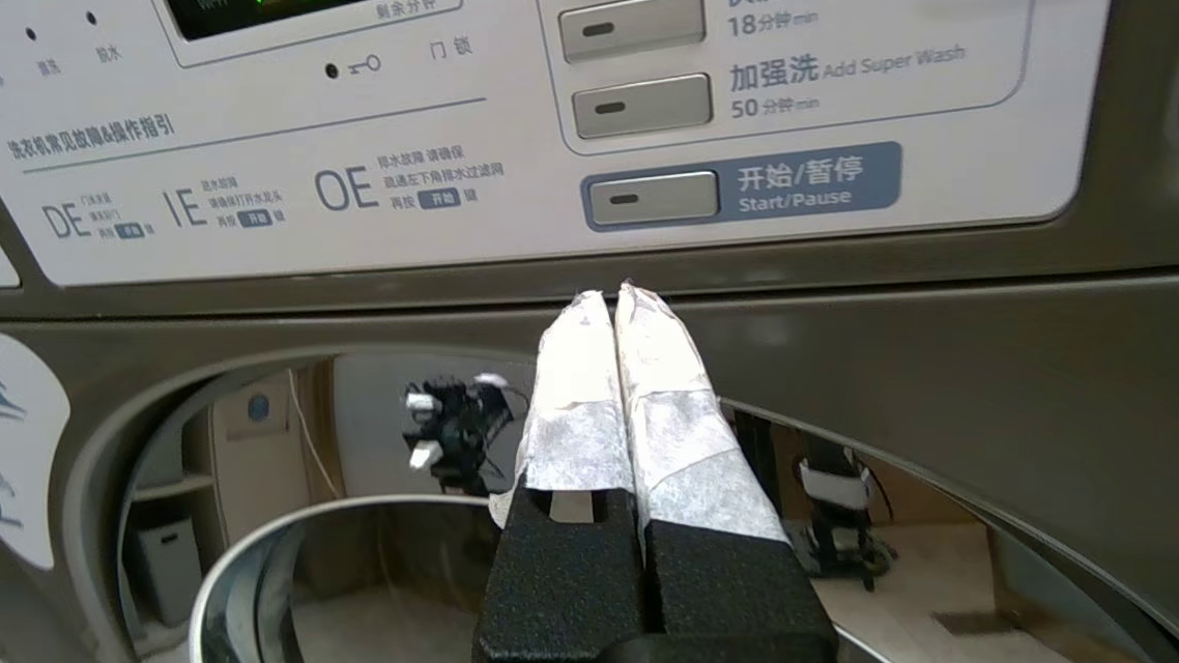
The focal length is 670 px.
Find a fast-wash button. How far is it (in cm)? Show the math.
Position in the image: (681, 195)
Opposite edges: (590, 203), (717, 193)
Size in pixels = √((717 - 590)² + (203 - 193)²) = 127 px
True size ≈ 3.0 cm
Distance from the camera = focal length × true size / size in pixels = 670 × 3.0 / 127 = 15.8 cm
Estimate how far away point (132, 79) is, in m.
0.181
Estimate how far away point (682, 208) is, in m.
0.160
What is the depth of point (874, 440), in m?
0.183
